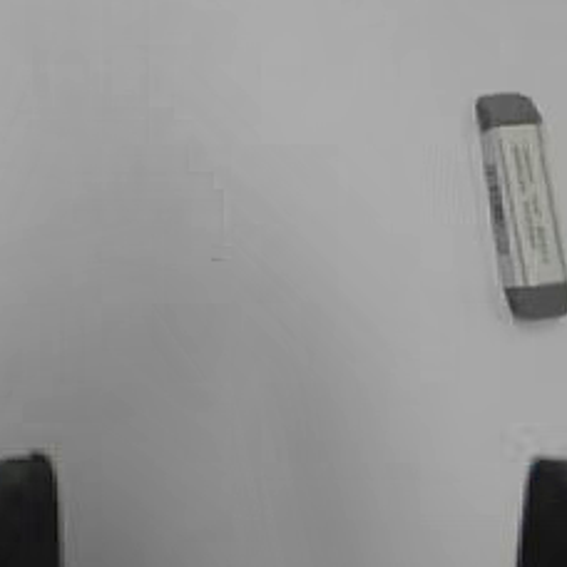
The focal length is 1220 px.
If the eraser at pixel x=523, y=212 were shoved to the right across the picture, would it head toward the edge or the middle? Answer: The edge
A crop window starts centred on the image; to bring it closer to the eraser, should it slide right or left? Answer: Right
